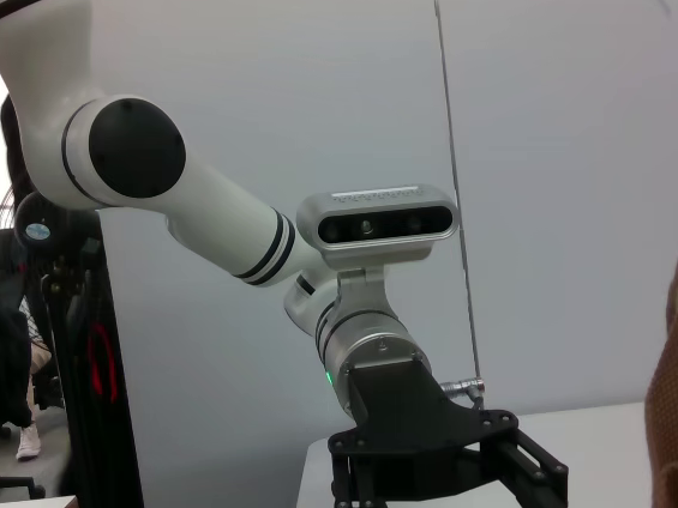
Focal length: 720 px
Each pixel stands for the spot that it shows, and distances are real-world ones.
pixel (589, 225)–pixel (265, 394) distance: 0.420 meters
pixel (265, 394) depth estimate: 0.853 meters
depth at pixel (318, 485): 0.728 meters
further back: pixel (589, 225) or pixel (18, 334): pixel (18, 334)
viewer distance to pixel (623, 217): 0.821 meters
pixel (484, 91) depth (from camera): 0.816 meters
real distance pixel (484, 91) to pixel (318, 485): 0.461 meters
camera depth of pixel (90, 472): 1.703 meters
